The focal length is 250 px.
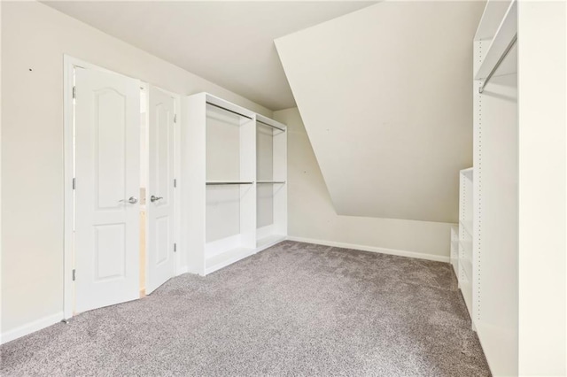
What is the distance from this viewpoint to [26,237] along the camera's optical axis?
1815 millimetres

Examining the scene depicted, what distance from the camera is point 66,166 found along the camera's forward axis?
6.59 feet

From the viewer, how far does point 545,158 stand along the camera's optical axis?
2.94 feet

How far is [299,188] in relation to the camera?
4.51m

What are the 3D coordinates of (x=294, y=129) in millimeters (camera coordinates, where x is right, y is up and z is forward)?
(199, 1059, 4477)

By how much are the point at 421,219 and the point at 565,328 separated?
2925mm

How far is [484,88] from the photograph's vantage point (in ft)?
5.15

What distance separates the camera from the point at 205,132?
3.16 m

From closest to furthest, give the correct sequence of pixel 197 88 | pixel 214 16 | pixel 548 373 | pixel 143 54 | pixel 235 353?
pixel 548 373 → pixel 235 353 → pixel 214 16 → pixel 143 54 → pixel 197 88

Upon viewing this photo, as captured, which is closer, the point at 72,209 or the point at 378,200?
the point at 72,209

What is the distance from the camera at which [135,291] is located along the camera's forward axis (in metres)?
2.35

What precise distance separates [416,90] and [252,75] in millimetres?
1877

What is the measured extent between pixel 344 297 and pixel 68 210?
2491 mm

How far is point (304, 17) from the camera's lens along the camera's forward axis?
2023 mm

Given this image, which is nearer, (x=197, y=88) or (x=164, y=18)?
(x=164, y=18)

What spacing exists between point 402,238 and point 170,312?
10.6ft

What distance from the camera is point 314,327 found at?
6.07 feet

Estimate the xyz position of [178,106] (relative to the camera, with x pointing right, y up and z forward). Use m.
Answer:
(-1.24, 0.97, 2.93)

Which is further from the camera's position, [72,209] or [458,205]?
[458,205]

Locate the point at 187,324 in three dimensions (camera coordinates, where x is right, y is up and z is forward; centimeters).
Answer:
(-73, -104, 190)

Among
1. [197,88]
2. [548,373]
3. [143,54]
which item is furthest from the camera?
[197,88]

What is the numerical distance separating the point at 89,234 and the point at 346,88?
2692mm

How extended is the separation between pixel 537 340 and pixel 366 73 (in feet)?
7.02
